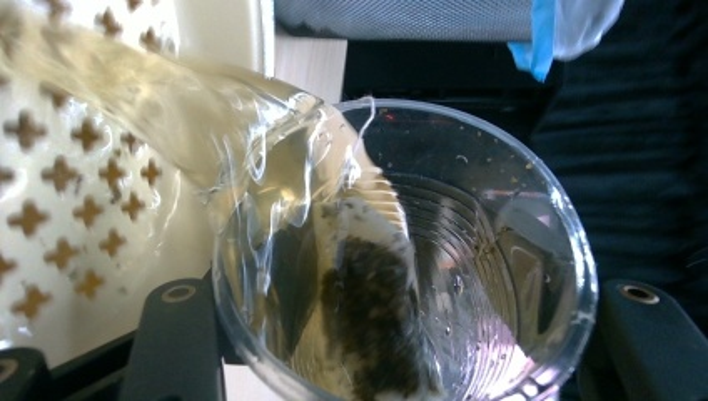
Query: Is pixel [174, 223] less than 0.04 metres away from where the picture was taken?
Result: No.
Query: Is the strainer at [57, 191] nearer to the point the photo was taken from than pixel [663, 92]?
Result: Yes.
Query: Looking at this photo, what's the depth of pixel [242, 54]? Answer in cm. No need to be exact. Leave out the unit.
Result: 11
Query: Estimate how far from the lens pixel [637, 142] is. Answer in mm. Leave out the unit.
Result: 1592
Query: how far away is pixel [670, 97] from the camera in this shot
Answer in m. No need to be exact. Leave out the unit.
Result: 1.56
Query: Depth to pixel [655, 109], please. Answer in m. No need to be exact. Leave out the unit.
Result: 1.58
